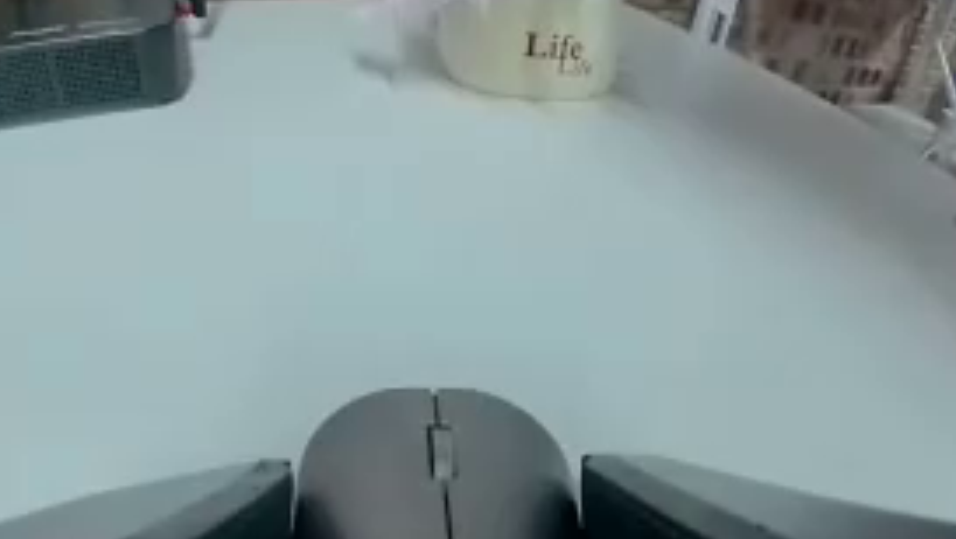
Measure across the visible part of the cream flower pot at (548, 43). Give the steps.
True size ≈ 11.6 cm
Opposite edges: (439, 40), (618, 40)
Size in the image = 618 − 439 = 179 px
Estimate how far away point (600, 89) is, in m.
0.344
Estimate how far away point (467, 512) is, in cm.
8.8
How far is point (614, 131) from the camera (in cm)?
30.6
